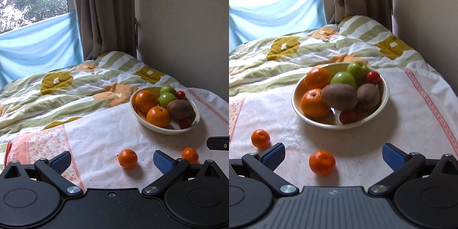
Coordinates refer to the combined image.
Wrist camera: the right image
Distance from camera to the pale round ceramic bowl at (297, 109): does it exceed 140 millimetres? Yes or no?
yes
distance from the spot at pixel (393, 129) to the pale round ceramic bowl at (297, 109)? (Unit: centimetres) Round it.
18 centimetres
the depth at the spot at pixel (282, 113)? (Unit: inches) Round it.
13 inches
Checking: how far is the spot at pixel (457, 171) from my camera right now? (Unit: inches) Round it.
3 inches
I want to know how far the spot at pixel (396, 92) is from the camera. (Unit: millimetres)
342 millimetres
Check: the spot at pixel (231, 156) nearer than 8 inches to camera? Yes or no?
no
